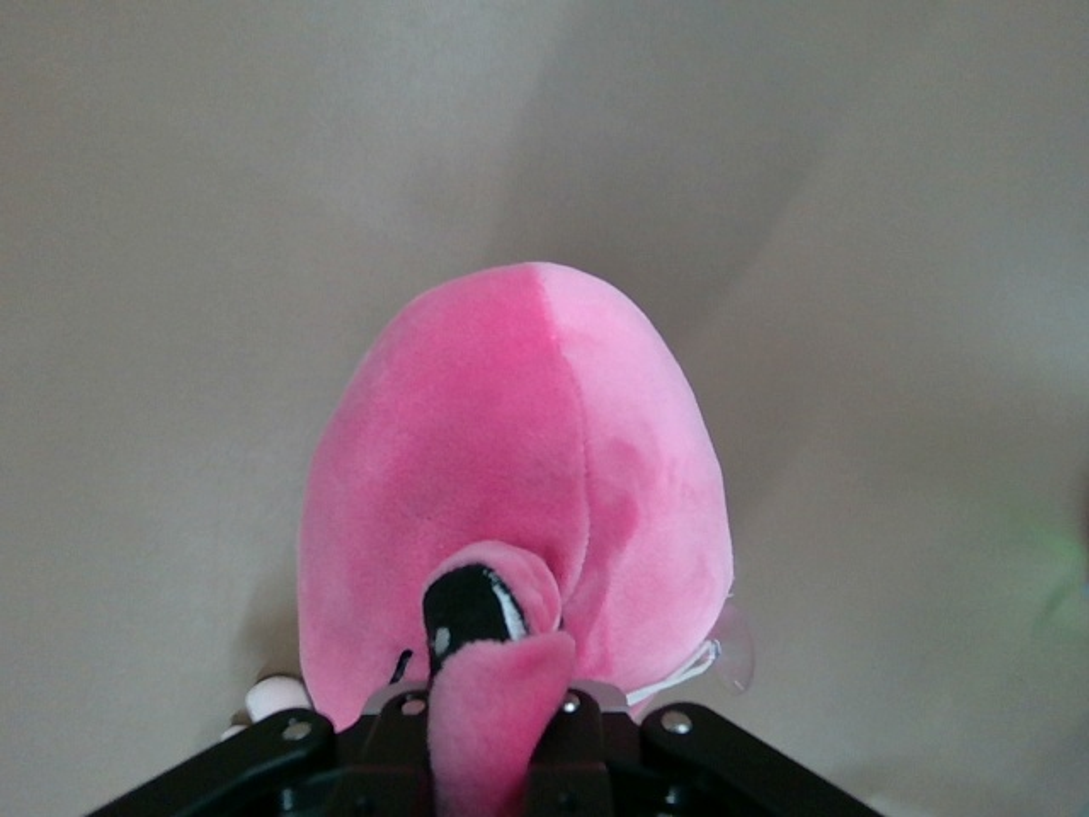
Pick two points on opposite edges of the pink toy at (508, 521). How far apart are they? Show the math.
Physical size ≈ 13.3 cm
Endpoints: (305, 678), (687, 384)
Apparent size = sqrt((687 - 305)^2 + (678 - 384)^2) = 482 px
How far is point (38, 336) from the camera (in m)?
0.381
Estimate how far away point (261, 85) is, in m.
0.345
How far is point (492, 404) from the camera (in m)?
0.160
